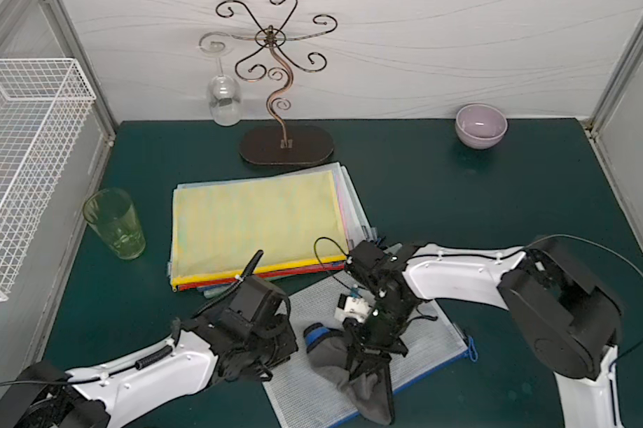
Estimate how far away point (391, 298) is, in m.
0.728
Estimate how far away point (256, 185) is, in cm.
111.8
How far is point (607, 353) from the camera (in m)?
0.558
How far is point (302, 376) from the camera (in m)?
0.865
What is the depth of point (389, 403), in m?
0.829
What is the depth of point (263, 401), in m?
0.833
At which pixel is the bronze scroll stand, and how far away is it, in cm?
(265, 147), 118.0 cm
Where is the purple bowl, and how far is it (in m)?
(479, 126), 1.202 m
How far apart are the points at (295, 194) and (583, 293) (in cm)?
66.3
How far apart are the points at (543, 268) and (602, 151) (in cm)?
80.9
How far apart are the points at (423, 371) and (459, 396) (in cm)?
6.9
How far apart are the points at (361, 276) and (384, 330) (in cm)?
9.1
